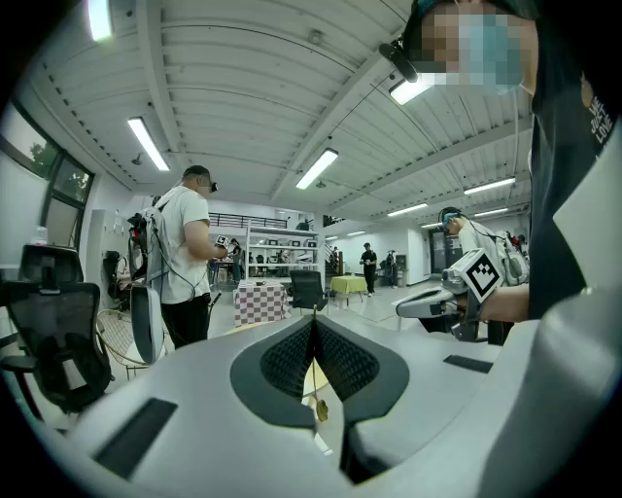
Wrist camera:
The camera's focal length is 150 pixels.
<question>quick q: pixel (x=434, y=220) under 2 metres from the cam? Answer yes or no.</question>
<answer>No</answer>
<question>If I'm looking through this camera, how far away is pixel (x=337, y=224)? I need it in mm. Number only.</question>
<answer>6633</answer>
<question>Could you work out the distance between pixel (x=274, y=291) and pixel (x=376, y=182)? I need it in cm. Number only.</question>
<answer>345.4</answer>
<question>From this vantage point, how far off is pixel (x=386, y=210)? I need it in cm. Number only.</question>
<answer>560.8</answer>
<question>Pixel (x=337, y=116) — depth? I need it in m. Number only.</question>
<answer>1.631</answer>
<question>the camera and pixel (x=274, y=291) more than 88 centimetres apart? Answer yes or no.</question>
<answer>Yes</answer>
